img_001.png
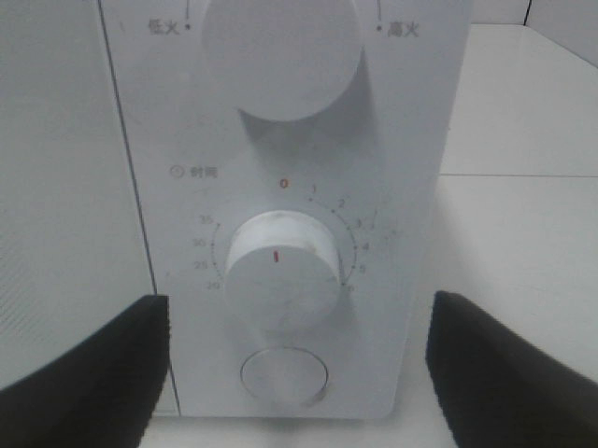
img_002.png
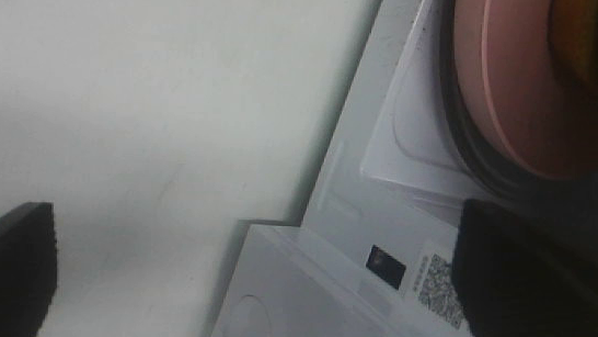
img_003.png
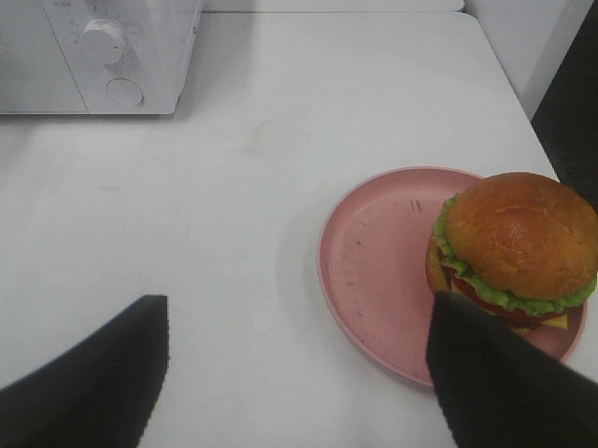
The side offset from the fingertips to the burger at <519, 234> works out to 6 inches to the right.
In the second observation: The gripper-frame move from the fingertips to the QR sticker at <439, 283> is 3 inches to the right, 2 inches down and 2 inches forward.
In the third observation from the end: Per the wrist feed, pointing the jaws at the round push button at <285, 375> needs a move down.
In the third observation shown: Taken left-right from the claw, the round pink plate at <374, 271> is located 3 inches to the right.
